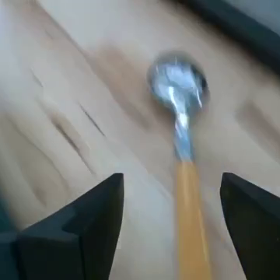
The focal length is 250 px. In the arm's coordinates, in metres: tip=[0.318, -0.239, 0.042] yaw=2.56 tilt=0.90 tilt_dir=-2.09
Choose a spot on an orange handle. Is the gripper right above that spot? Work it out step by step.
Orange handle: pixel (189, 210)
Where the gripper would land: (172, 217)
Offset right in the image ≈ 0.010 m
Offset up in the image ≈ 0.003 m
Image right, in the arm's axes = (cos(yaw), sin(yaw)) = (cos(2.56), sin(2.56)) = (-0.836, 0.549)
Image up, in the arm's axes = (-sin(yaw), cos(yaw)) = (-0.549, -0.836)
Move = offset right × image right + offset up × image up = 0.010 × (-0.836, 0.549) + 0.003 × (-0.549, -0.836) = (-0.010, 0.003) m
Target = tip + move = (0.318, -0.239) + (-0.010, 0.003) = (0.308, -0.236) m
Length of the move = √((-0.010)² + 0.003²) = 0.010 m
Lined up (within 0.02 m)? 0.010 < 0.02, so yes
